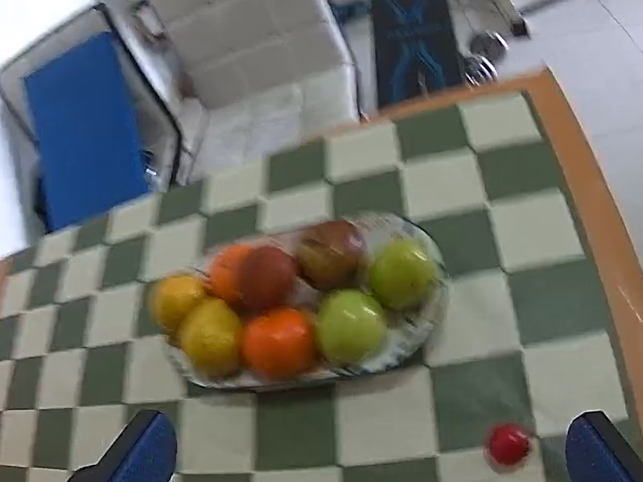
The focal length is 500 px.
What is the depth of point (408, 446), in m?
0.374
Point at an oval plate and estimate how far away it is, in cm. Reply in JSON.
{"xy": [405, 330], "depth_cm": 40.8}
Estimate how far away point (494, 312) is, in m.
0.409
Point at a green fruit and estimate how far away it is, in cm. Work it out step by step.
Location: (352, 323)
Opposite edges: (343, 289), (357, 361)
Size in pixels = √((357 − 343)² + (361 − 289)²) = 73 px
Physical size ≈ 5.8 cm
Depth = focal length × physical size / size in pixels = 500 × 5.8 / 73 = 39.7 cm
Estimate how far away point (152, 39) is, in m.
1.789
